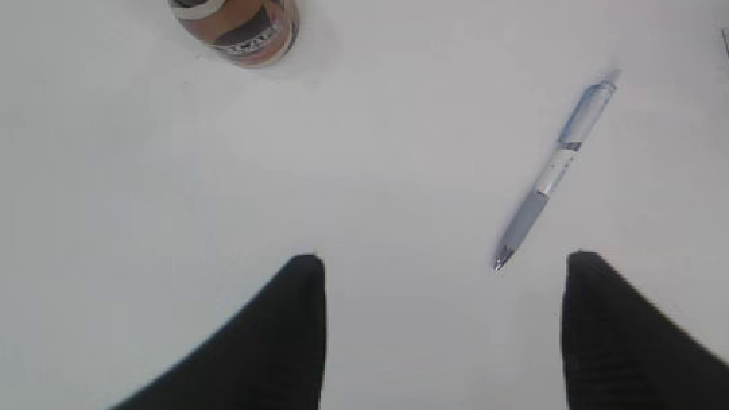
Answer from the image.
Operator: Give the distance from the end effector fingertips to the blue-grey pen @ 597,95. [cm] No need to be exact.
Robot: 32 centimeters
